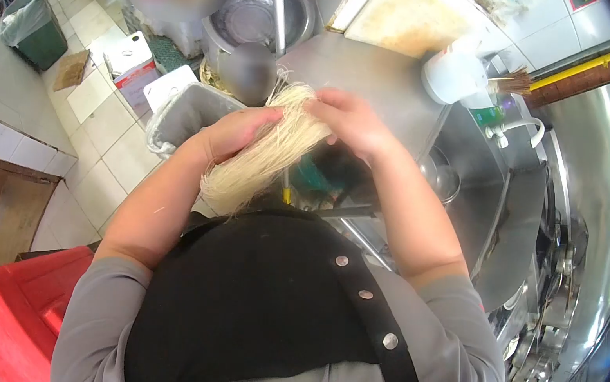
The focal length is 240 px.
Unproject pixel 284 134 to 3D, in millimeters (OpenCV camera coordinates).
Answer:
(-28, -77, 326)

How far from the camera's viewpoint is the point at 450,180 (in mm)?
885

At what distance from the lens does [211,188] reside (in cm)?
29.9

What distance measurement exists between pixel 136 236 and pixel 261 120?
0.225 metres

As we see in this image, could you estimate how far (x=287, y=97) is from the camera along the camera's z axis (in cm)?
32.5

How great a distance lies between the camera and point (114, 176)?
98.5 cm

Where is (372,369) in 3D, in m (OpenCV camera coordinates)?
(0.056, 0.138, 0.145)

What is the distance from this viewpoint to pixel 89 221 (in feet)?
3.160

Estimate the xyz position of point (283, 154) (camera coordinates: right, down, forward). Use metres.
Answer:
(-0.029, -0.050, 0.329)

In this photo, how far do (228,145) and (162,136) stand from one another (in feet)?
1.706

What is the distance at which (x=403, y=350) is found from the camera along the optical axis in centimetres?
15.7

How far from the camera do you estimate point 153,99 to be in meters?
0.819

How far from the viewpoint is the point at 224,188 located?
1.027ft

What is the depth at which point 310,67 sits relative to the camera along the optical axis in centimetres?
51.0
